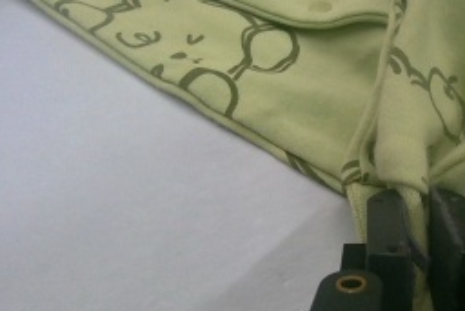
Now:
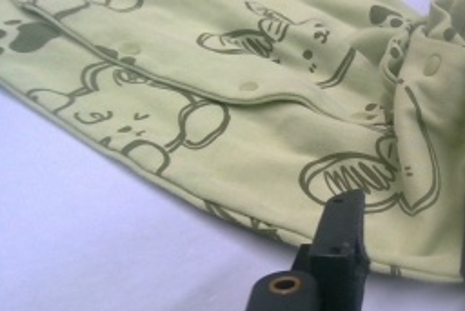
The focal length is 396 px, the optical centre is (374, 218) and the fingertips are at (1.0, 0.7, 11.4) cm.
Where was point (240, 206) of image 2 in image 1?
[328, 165]
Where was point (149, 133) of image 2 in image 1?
[209, 60]
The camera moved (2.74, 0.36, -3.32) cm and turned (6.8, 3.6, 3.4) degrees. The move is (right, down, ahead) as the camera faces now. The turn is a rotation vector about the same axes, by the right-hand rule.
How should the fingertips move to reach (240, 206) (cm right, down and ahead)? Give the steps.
Same point in image 1: (328, 165)
Lens distortion: small
Corrected for the turn = (328, 165) rotated by (-6.8, -3.6, -3.4) degrees = (301, 216)
Shift in x = 301 - 240 = 61 px
Pixels from centre = 301 - 374 = -73 px
Depth = (focal length * move right - pixels from centre * move ahead) / shift = (396 * 2.74 - (-73) * (-3.32)) / 61 = (1085.04 - 242.36) / 61 = 842.68 / 61 = 13.8 cm
Right of the camera = (x - centre x) * depth / focal length = (240 - 374) * 13.8 / 396 = -4.7 cm
Down from the camera = (y - centre y) * depth / focal length = (206 - 218) * 13.8 / 396 = -0.4 cm
From the fingertips = (right, down, depth) - fingertips = (-4.7, -0.4, 13.8) - (1.0, 0.7, 11.4) = (-5.7, -1.1, 2.4) cm
Between the fingers? no
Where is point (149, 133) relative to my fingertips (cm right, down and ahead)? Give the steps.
Same point in image 1: (209, 60)
Lens distortion: small
Corrected for the turn = (209, 60) rotated by (-6.8, -3.6, -3.4) degrees = (178, 119)
Shift in x = 178 - 149 = 29 px
Pixels from centre = 178 - 374 = -196 px
Depth = (focal length * move right - pixels from centre * move ahead) / shift = (396 * 2.74 - (-196) * (-3.32)) / 29 = (1085.04 - 650.72) / 29 = 434.32 / 29 = 15.0 cm
Right of the camera = (x - centre x) * depth / focal length = (149 - 374) * 15.0 / 396 = -8.5 cm
Down from the camera = (y - centre y) * depth / focal length = (133 - 218) * 15.0 / 396 = -3.2 cm
From the fingertips = (right, down, depth) - fingertips = (-8.5, -3.2, 15.0) - (1.0, 0.7, 11.4) = (-9.5, -3.9, 3.6) cm
Between the fingers? no
